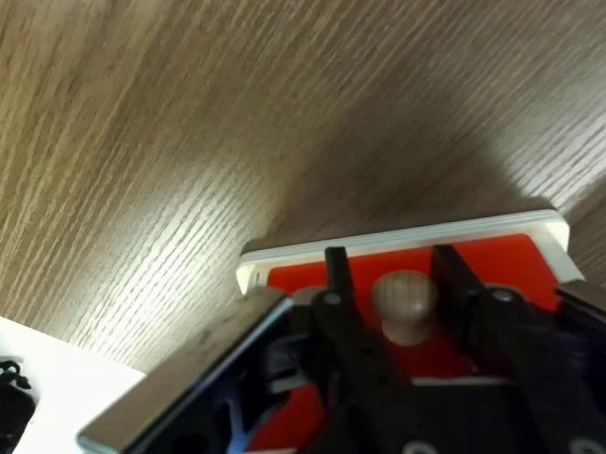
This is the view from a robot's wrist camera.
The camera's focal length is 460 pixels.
(1) Depth reading at the surface at (261, 333), in cm?
Solution: 11.3cm
(2) Is the gap between the camera and the knob smaller than 9cm?
Solution: no
